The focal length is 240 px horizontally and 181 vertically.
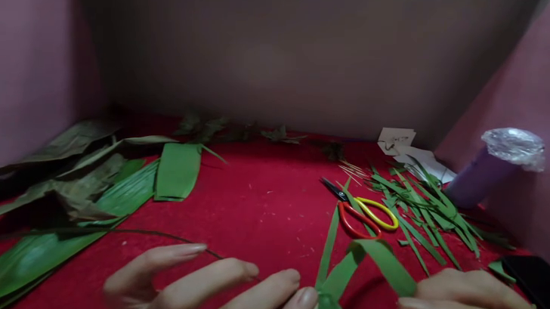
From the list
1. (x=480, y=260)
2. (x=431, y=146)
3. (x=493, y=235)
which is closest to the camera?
(x=480, y=260)

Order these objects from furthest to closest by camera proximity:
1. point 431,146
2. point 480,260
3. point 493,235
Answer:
point 431,146 → point 493,235 → point 480,260

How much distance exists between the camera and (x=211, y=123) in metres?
0.576

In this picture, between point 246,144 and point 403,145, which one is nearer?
point 246,144

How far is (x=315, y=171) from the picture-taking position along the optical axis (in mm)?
492

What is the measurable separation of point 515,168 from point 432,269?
274 millimetres

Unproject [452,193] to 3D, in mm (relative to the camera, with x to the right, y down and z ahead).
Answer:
(362, 109, 446)

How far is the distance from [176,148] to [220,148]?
0.252 feet

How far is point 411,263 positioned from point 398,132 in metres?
0.430

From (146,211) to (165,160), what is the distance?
0.115 metres

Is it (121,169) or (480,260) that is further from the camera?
(121,169)

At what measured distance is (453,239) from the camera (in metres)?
0.371

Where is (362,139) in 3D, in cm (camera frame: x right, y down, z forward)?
(23.9, -5.4, 61.8)

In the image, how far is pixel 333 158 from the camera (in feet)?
1.748

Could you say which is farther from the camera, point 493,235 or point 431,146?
point 431,146

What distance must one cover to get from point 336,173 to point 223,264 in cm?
38.3

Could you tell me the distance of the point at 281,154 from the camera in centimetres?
52.5

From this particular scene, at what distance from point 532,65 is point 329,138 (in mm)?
464

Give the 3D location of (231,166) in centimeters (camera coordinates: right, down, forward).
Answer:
(-7.6, 2.6, 47.6)

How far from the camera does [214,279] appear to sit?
0.137 m

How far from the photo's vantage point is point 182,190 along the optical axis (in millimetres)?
420

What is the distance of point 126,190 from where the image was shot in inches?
16.18

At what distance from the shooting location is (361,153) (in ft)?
1.847
